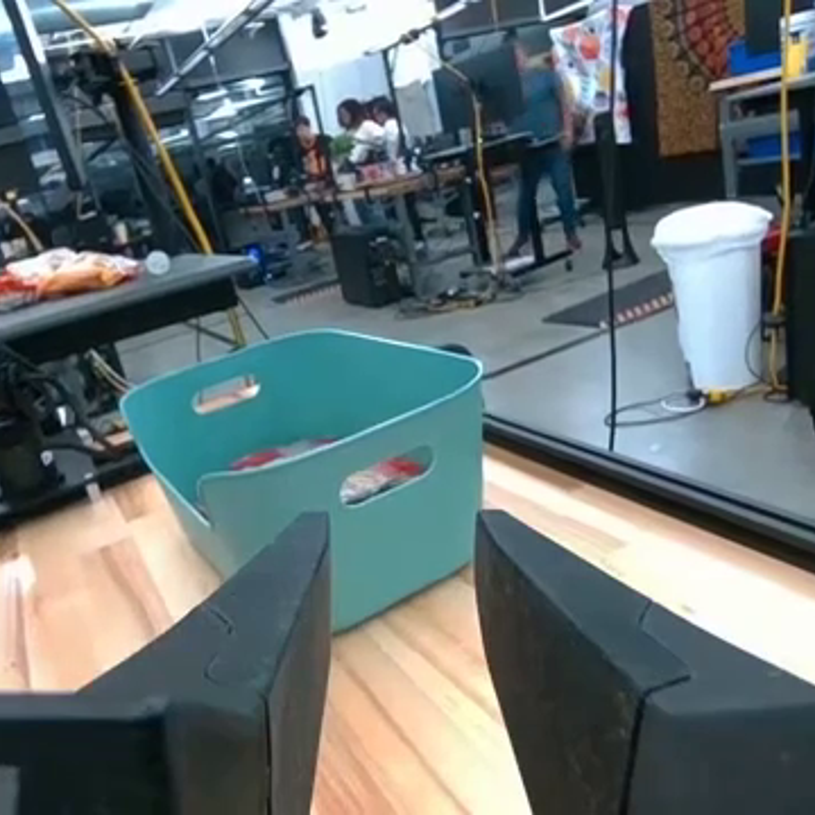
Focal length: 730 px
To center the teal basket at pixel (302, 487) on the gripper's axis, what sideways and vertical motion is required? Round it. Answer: You'd move 3 centimeters left and 11 centimeters down.
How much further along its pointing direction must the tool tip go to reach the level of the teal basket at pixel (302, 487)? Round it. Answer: Around 24 centimeters forward.
